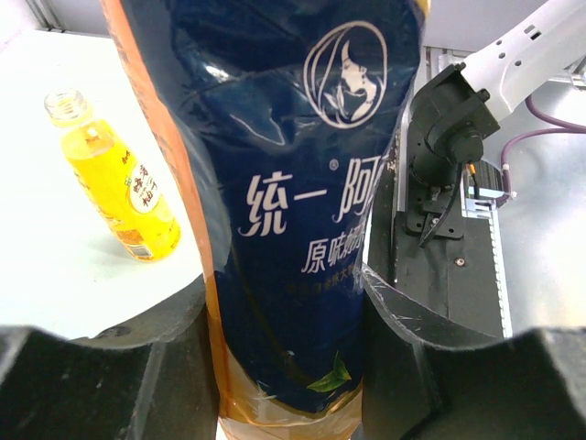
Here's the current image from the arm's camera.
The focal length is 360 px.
(1) If I'm looking through this camera, how far away is the spot at pixel <400, 191>?
Solution: I'd estimate 0.487 m.
(2) Find the real distance, not the image one, between the spot at pixel <146, 163> and the spot at pixel <202, 317>.
Solution: Around 0.476 m, point to point.
(3) I want the one farther from the camera, the spot at pixel <241, 104> or the spot at pixel <202, 317>.
Solution: I'd go with the spot at pixel <202, 317>.
(4) State how much farther from the camera the spot at pixel <146, 163> is than the spot at pixel <144, 292>.
Solution: Depth difference is 0.100 m.
(5) What is the true 3D distance from the spot at pixel <400, 191> to the spot at pixel <303, 121>?
Solution: Around 0.449 m, point to point.
(6) Out of the spot at pixel <303, 121> and the spot at pixel <224, 331>, which is closer in?
Solution: Should be the spot at pixel <303, 121>.
